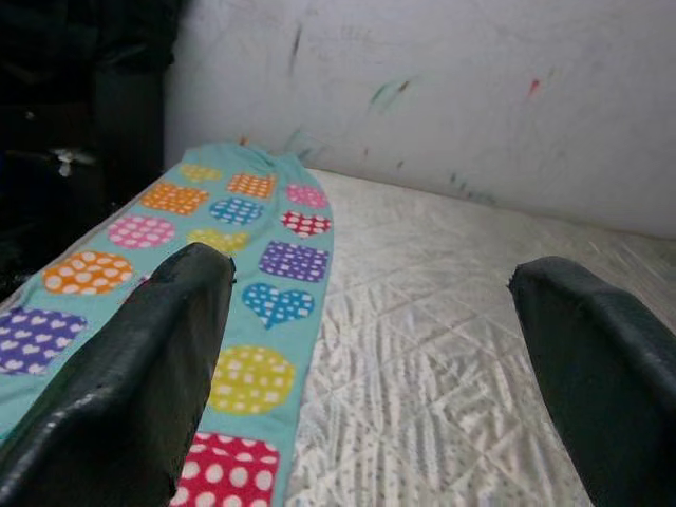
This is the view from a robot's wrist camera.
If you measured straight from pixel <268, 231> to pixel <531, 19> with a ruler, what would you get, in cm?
About 92 cm.
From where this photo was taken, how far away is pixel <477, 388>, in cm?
About 65 cm.
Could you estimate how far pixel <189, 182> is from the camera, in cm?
About 104 cm.
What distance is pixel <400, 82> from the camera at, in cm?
About 125 cm.
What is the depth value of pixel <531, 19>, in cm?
About 116 cm.
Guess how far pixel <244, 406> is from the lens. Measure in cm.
About 53 cm.
